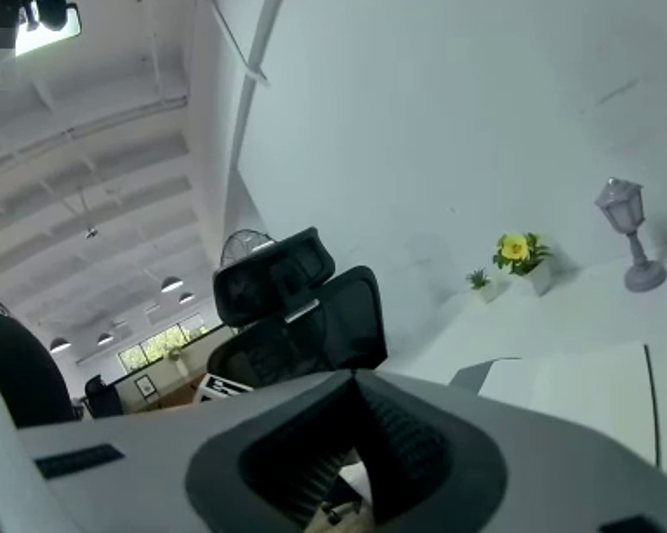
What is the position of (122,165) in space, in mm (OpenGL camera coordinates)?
(-2797, 1220, -2824)

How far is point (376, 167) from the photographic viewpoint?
32.02 inches

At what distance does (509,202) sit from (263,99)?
1297 mm

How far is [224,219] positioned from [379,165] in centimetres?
269.2

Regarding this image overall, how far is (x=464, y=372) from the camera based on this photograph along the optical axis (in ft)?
1.390

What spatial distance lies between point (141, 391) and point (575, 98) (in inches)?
138.22

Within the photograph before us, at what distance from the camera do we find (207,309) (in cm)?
494.0

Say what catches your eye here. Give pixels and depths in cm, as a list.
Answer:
- notebook [577, 391]: 22.8 cm

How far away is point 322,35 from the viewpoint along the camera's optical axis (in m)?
0.707

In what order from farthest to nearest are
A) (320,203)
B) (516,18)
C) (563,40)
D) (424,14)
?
1. (320,203)
2. (424,14)
3. (516,18)
4. (563,40)

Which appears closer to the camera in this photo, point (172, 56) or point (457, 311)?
point (457, 311)

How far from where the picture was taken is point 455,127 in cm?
53.3

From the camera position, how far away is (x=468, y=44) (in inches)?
15.86

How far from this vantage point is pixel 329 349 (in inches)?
27.71

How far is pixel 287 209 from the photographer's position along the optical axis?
60.79 inches

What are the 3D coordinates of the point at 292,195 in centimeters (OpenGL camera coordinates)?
(-22.9, 38.8, -140.8)

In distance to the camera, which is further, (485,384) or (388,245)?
(388,245)

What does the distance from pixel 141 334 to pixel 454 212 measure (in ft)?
20.706
